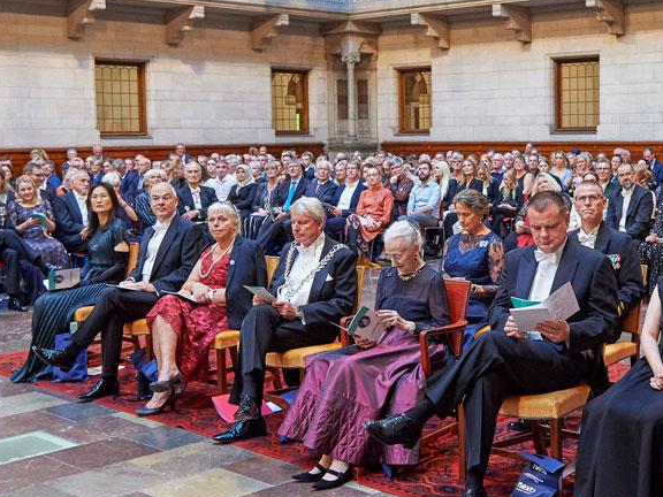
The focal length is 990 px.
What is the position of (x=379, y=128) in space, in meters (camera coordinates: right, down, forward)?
(1.12, -2.75, 22.67)

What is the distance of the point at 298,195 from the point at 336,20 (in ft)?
31.3

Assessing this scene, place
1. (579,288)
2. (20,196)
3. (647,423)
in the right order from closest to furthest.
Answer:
(647,423), (579,288), (20,196)

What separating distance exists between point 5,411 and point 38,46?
42.3 feet

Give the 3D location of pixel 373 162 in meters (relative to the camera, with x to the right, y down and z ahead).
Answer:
(0.63, -1.24, 14.32)

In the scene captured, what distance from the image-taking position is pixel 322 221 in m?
6.37

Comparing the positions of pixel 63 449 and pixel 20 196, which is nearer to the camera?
pixel 63 449

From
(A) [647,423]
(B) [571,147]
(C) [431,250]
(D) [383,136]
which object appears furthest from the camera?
(D) [383,136]

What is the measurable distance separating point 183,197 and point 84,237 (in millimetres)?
2447

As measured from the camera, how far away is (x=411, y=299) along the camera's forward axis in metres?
5.62

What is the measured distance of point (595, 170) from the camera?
13233 mm

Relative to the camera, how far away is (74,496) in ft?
17.0

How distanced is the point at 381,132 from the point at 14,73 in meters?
7.95

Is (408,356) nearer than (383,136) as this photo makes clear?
Yes

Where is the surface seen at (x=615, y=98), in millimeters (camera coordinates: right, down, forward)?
(5341, -2836, 18092)

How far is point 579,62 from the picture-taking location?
62.0 ft

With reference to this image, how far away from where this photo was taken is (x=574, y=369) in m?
4.92

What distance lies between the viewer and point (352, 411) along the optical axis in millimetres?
5320

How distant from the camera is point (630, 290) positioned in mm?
5483

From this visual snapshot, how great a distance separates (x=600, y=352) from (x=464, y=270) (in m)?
1.38

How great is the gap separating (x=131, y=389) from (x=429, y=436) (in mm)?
2504

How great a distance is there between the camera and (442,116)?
21.1 metres

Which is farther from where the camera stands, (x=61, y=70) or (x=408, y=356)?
(x=61, y=70)
